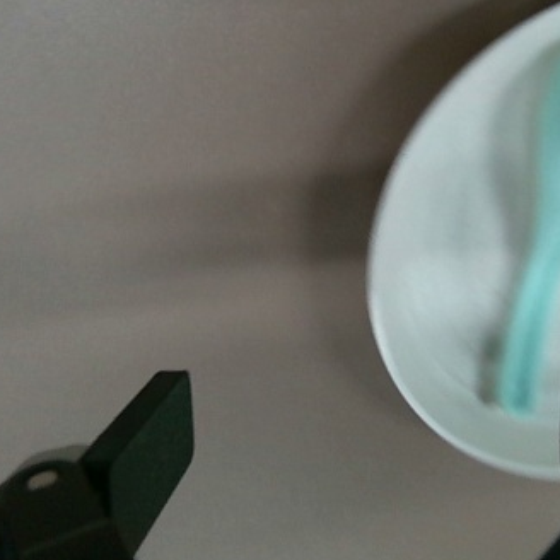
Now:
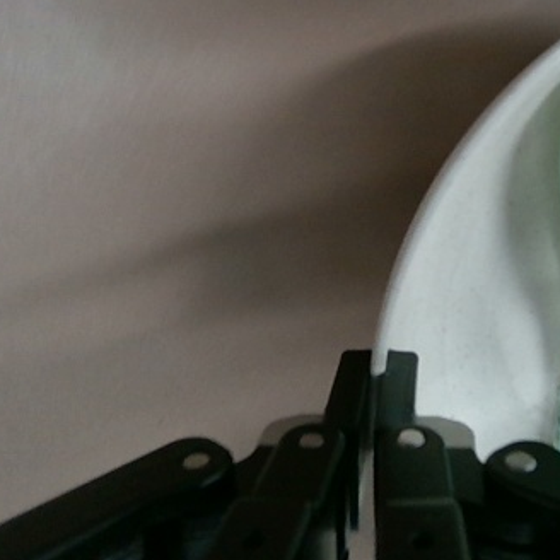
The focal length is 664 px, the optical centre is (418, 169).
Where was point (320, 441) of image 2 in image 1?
on the gripper
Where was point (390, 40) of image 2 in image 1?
out of view
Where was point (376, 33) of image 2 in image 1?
out of view
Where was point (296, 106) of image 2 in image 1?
out of view
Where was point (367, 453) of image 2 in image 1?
on the gripper
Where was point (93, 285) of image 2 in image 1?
[267, 15]
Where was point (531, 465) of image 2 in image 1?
on the gripper
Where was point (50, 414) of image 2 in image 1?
[199, 128]
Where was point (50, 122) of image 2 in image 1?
out of view
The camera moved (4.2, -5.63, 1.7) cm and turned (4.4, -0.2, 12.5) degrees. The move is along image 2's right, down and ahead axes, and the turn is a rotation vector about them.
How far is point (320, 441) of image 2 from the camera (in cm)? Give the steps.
Match in image 1: it moves with the camera, so can't triangulate
Estimated depth ~ 11.7 cm
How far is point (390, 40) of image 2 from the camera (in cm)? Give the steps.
Match in image 1: out of view, so can't triangulate
Estimated depth ~ 20.1 cm
